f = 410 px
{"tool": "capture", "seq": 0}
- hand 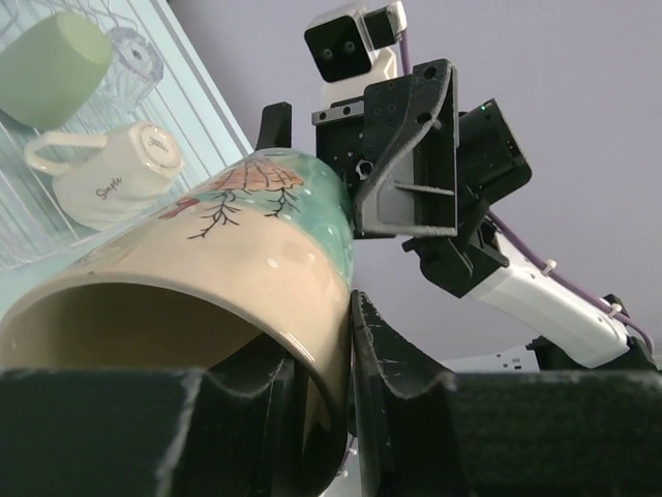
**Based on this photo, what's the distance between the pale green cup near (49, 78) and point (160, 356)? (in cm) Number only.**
36.3

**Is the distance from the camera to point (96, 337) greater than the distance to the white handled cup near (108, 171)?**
Nope.

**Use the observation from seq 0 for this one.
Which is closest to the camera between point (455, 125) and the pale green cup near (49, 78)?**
point (455, 125)

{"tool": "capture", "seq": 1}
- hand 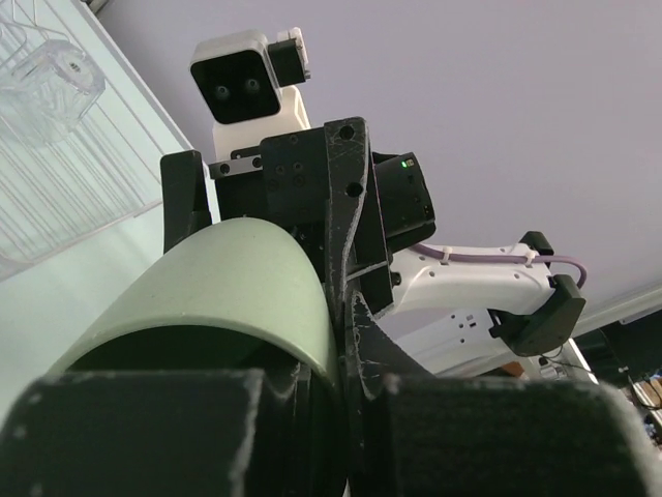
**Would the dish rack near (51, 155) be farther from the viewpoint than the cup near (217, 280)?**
Yep.

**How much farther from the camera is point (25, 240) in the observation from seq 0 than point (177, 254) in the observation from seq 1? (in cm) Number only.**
25.7

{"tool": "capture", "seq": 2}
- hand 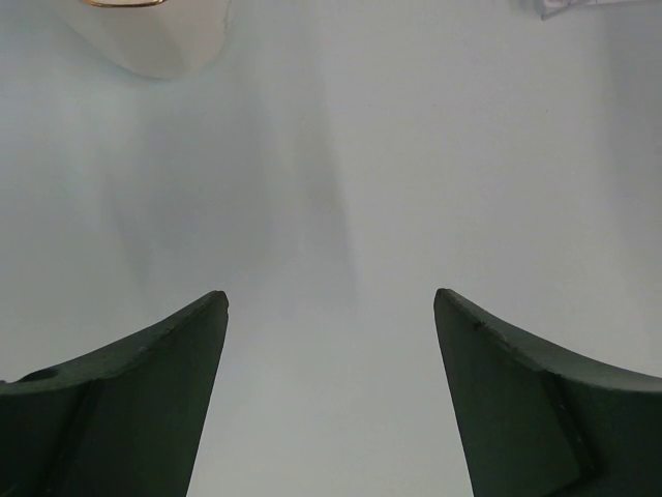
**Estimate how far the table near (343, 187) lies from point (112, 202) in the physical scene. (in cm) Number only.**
14.0

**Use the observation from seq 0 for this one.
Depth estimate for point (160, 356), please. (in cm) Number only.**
14.0

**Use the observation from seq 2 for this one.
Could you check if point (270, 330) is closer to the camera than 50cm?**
Yep.

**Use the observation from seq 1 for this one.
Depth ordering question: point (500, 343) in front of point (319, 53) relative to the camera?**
Yep.

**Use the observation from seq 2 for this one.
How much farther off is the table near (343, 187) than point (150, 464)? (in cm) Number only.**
17.8

